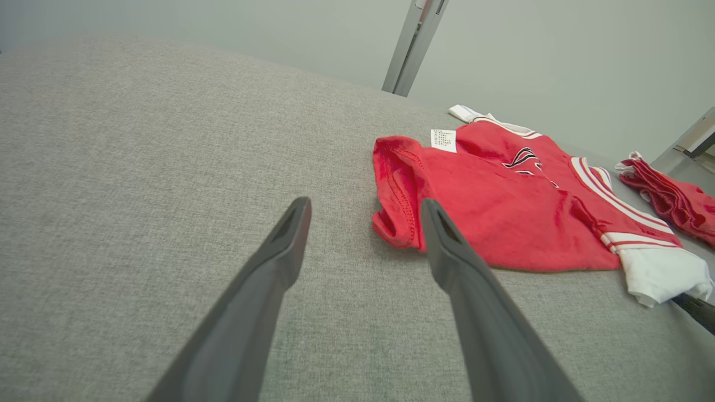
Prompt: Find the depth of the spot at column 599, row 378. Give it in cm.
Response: Roughly 17.4 cm.

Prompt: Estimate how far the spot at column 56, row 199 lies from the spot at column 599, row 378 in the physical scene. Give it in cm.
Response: ~36.7 cm

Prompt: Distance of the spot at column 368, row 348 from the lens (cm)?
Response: It's about 14.8 cm away.

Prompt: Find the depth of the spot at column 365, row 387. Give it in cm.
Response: It's 13.6 cm away.

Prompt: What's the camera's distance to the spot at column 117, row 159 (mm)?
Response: 181 mm, roughly.

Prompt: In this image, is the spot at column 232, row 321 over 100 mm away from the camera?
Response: No.

